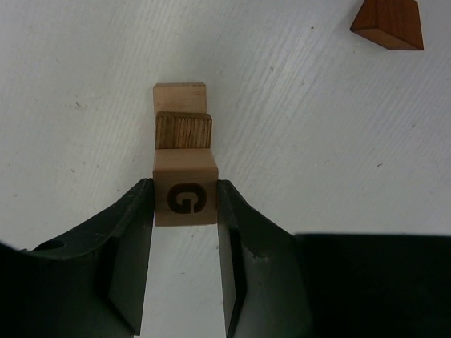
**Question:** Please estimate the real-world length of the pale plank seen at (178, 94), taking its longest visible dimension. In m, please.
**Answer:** 0.030 metres.

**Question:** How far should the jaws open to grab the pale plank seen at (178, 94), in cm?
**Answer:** 1.7 centimetres.

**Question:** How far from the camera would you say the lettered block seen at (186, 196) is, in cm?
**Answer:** 14.8 centimetres.

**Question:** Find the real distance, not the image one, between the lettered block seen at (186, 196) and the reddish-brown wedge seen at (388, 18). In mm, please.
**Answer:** 145 millimetres.

